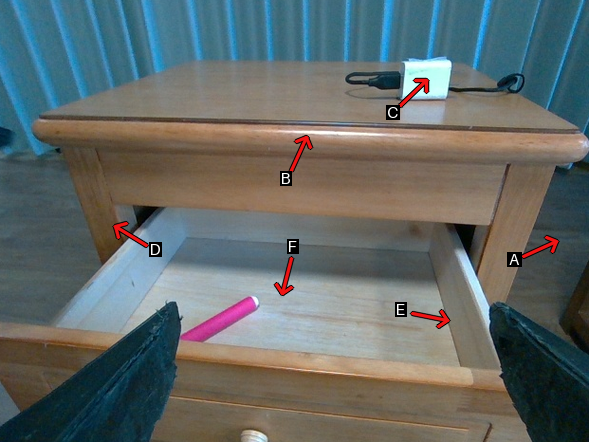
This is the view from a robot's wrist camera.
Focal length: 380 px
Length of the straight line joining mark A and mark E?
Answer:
Around 90.1cm.
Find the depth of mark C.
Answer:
Around 36.4cm.
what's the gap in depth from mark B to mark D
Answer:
Around 9.3cm.
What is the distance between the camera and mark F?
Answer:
Around 43.0cm.
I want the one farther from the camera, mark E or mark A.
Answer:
Mark A.
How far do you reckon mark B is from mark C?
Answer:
Around 14.5cm.
